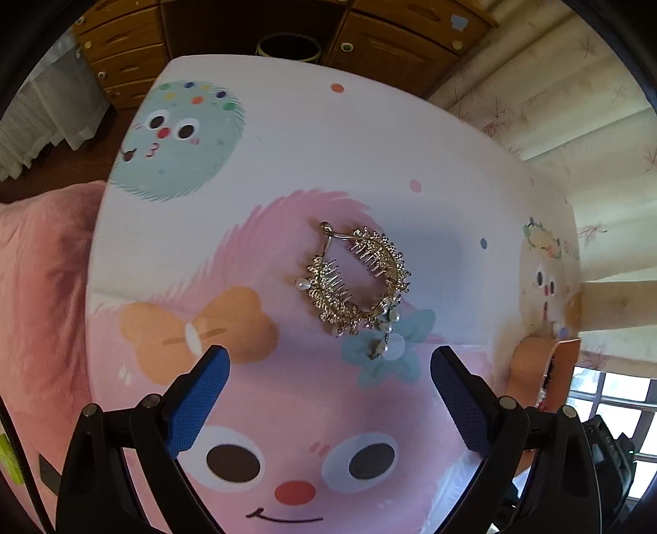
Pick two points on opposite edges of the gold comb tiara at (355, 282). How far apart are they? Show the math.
True span ~ 7.5 cm
Endpoints: (333, 333), (377, 233)
Span in pixels = sqrt((377 - 333)**2 + (333 - 233)**2) = 109 px
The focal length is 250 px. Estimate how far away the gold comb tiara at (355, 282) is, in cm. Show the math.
Depth = focal length * true span / span in pixels = 250 * 7.5 / 109 = 17.2 cm
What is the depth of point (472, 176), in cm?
21.3
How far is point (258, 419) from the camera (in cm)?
15.0
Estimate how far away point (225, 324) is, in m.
0.150
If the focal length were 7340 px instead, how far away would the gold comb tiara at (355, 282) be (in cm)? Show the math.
Depth = focal length * true span / span in pixels = 7340 * 7.5 / 109 = 505.0 cm
